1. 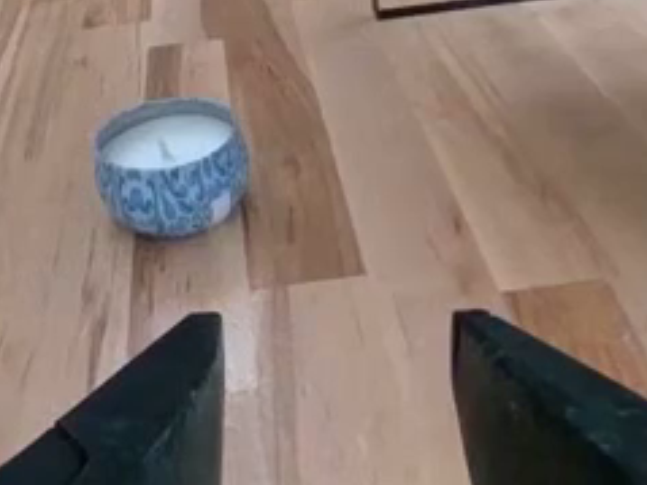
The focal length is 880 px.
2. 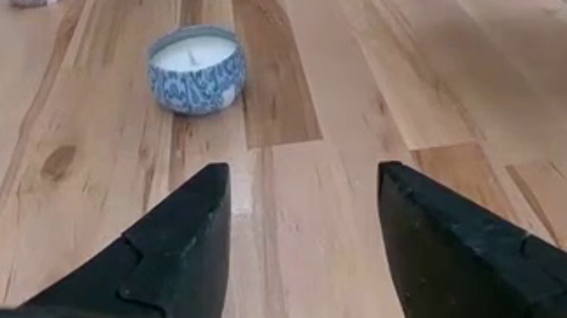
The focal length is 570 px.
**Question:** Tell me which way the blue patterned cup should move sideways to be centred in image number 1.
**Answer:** Right

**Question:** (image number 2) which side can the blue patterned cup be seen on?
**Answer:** Left

